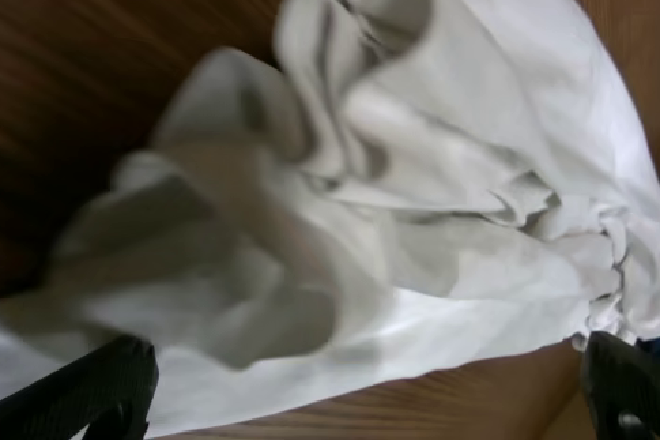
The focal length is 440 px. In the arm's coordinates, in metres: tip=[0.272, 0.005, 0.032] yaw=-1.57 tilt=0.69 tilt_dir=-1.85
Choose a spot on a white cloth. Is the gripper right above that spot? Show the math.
White cloth: pixel (427, 243)
Spot straight below the gripper: (339, 320)
Offset right in the picture ~ 0.045 m
Offset up in the picture ~ -0.013 m (as if seen from straight overhead; perspective puts the point's pixel above the landing spot)
Picture right, in the arm's axes = (cos(yaw), sin(yaw)) = (cos(-1.57), sin(-1.57)) = (0.001, -1.000)
Picture up, in the arm's axes = (-sin(yaw), cos(yaw)) = (1.000, 0.001)
Move = offset right * picture right + offset up * picture up = 0.045 * (0.001, -1.000) + (-0.013) * (1.000, 0.001) = (-0.013, -0.045) m
Target = tip + move = (0.272, 0.005) + (-0.013, -0.045) = (0.259, -0.040) m
Distance to move = sqrt((-0.013)**2 + (-0.045)**2) = 0.047 m
Lined up (within 0.02 m)? 0.047 >= 0.02, so no
